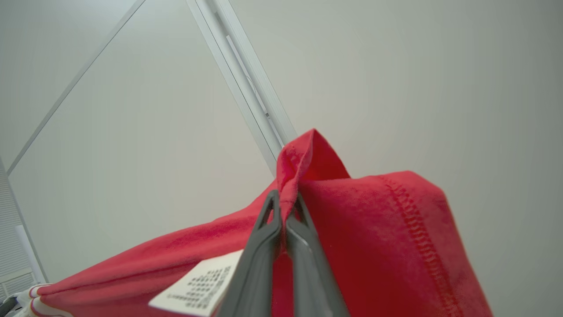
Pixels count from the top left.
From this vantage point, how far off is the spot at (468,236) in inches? 11.9 inches.
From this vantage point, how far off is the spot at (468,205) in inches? 11.8 inches.
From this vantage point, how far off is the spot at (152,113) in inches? 19.2 inches.
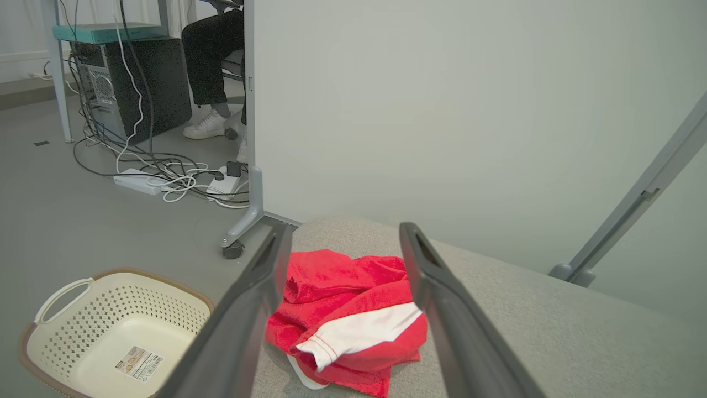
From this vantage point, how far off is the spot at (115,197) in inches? 40.7 inches.
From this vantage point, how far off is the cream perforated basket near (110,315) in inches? 21.5 inches.
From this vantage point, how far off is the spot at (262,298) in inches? 3.0 inches.
